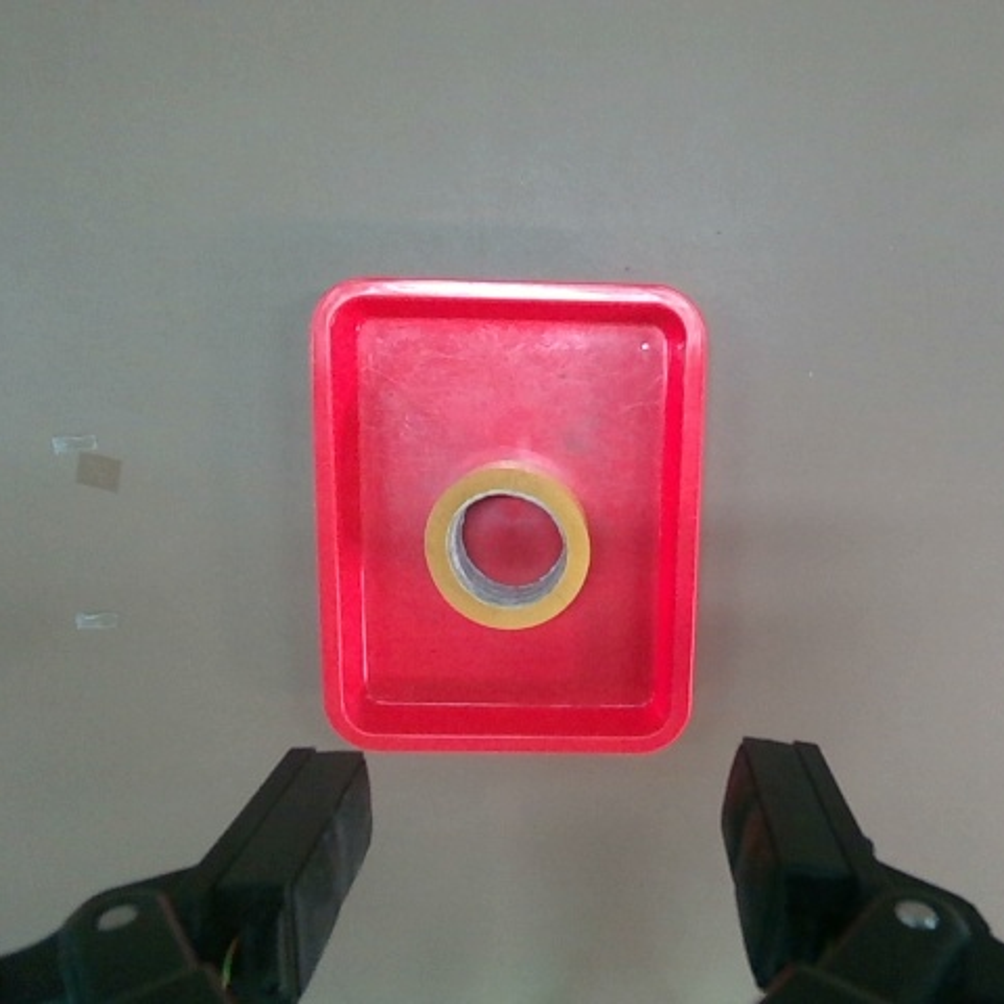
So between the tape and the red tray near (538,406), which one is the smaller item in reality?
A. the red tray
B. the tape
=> B. the tape
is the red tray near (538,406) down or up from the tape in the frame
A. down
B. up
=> B. up
